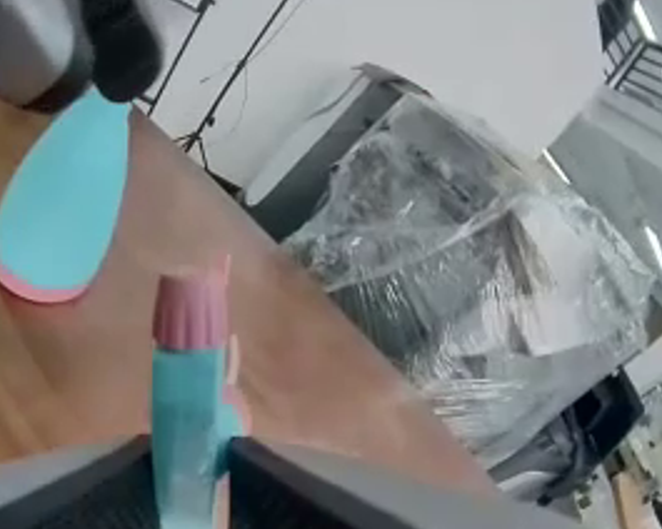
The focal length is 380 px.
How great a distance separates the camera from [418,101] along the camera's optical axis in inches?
27.51

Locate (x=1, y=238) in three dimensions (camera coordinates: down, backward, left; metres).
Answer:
(-0.015, -0.174, 0.201)

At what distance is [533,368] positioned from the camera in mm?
594

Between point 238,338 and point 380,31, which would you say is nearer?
point 238,338

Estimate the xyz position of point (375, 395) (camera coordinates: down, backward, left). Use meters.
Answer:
(0.142, -0.421, -0.053)

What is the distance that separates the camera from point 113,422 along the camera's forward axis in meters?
0.193

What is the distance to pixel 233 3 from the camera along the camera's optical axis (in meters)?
1.224

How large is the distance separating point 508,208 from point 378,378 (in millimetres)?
268

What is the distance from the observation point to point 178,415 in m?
0.079

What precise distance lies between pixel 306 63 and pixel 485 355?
1.349 m

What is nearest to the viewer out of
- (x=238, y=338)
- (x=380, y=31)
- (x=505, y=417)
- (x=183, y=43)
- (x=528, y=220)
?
(x=238, y=338)

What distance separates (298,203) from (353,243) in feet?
2.455

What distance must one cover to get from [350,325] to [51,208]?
1.233ft

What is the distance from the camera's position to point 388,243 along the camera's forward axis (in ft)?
1.831

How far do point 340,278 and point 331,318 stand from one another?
0.142 m

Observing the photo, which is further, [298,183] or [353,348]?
[298,183]

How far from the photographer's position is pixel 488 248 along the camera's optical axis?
562mm

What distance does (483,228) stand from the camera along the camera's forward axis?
0.548 m

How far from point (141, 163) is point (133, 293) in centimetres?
20.4

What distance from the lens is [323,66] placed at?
4.967ft

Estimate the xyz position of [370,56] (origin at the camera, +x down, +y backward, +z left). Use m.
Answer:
(-0.877, -1.549, -0.211)

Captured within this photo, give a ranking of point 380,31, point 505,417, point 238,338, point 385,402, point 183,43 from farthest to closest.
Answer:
1. point 380,31
2. point 183,43
3. point 505,417
4. point 385,402
5. point 238,338

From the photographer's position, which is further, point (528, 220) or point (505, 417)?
point (505, 417)
